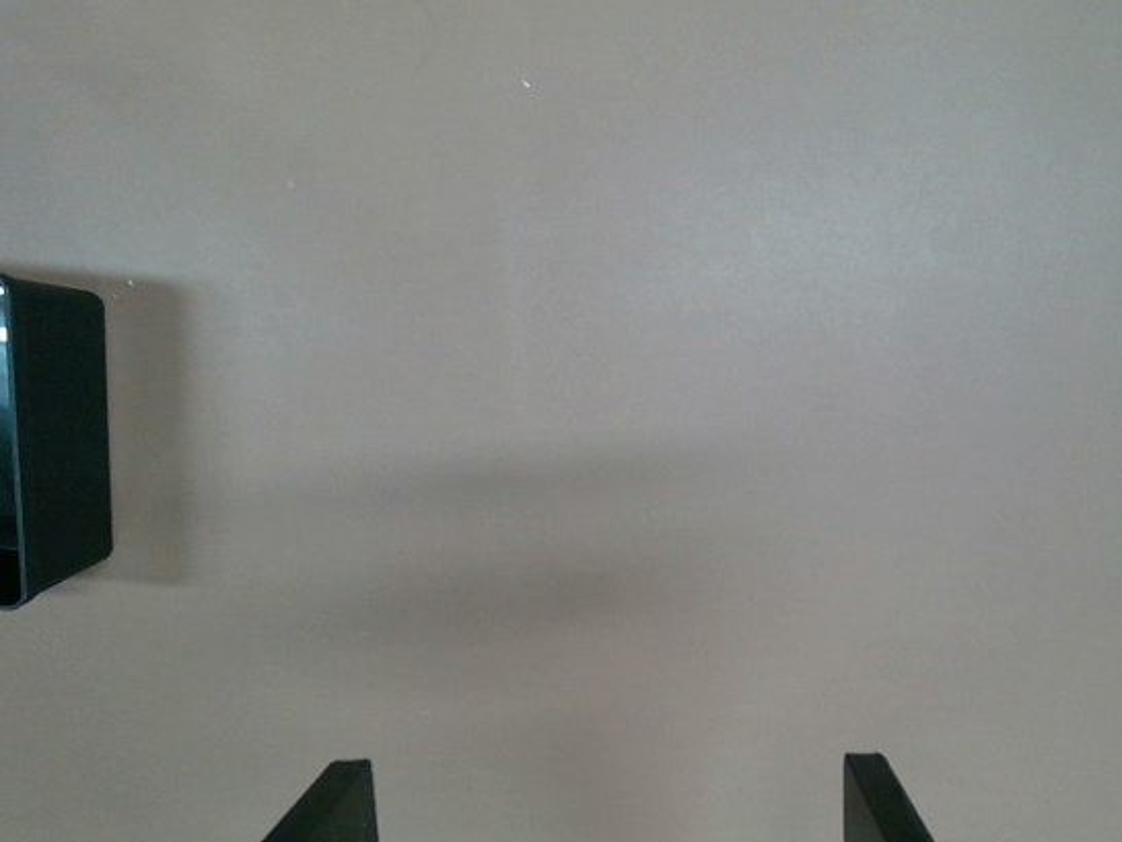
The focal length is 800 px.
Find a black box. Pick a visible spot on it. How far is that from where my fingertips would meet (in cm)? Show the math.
Where the fingertips would meet: at (611, 770), depth: about 16.4 cm
Black box: at (54, 441), depth: about 57.9 cm
Ahead = object depth - fingertip depth = 57.9 - 16.4 = 41.5 cm
Right of the fingertips: about -43.6 cm
Down from the fingertips: about -8.9 cm
Distance = sqrt(ahead^2 + right^2 + down^2) = sqrt(41.5^2 + (-43.6)^2 + (-8.9)^2) = 60.8 cm
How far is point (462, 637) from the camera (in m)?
0.672
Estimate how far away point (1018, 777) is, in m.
0.669
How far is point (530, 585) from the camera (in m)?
0.660
